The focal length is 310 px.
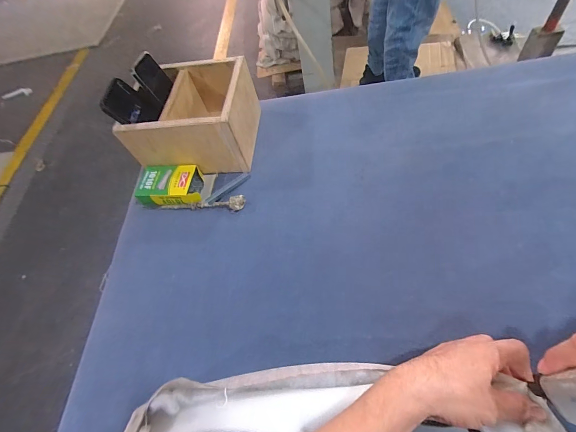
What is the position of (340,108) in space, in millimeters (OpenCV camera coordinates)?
(114, -235, 666)

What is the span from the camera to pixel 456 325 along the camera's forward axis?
40.8cm

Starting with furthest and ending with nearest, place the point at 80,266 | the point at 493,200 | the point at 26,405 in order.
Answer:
the point at 80,266, the point at 26,405, the point at 493,200

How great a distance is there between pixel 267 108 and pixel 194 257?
381 millimetres

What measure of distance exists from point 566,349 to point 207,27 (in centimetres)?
260.3

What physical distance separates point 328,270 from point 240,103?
33.3 centimetres

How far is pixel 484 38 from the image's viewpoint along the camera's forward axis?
1387mm

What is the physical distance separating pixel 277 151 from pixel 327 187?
14.1cm

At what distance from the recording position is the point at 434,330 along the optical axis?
16.13 inches

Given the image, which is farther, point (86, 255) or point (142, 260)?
point (86, 255)

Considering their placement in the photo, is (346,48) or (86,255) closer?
(346,48)

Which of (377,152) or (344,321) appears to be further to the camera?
(377,152)

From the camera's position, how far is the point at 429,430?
1.024 ft

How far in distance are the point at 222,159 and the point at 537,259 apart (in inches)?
20.71

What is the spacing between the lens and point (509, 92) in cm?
60.2

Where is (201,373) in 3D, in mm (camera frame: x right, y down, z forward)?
(-121, 222, 436)

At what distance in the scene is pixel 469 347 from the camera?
312 millimetres

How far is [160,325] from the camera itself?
465 millimetres

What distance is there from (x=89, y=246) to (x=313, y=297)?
1750 mm

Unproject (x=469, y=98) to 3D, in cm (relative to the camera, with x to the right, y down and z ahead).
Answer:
(36.7, -23.9, 61.5)

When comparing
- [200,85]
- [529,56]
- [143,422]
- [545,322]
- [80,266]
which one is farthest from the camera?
[80,266]

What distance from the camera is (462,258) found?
452mm

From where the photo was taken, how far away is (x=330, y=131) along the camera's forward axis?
629 mm
